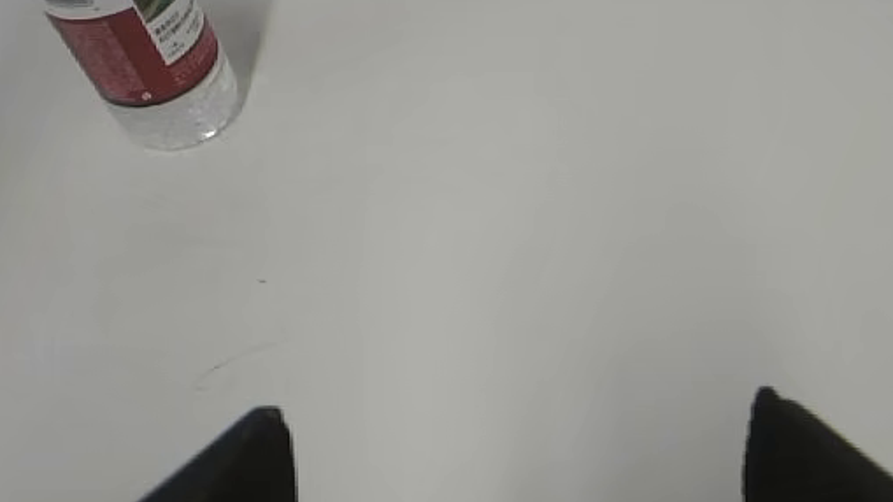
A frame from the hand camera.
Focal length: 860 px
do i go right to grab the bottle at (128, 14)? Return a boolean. false
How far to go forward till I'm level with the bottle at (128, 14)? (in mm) 302
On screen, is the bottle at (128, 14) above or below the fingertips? above
